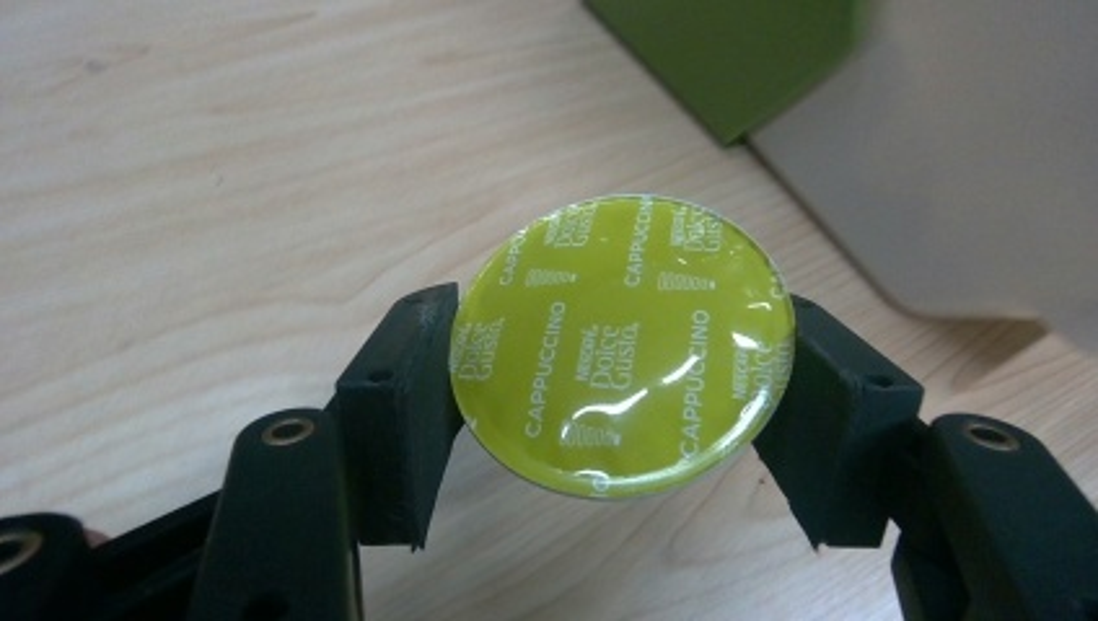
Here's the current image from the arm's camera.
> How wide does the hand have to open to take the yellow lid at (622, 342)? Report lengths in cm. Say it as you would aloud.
five centimetres
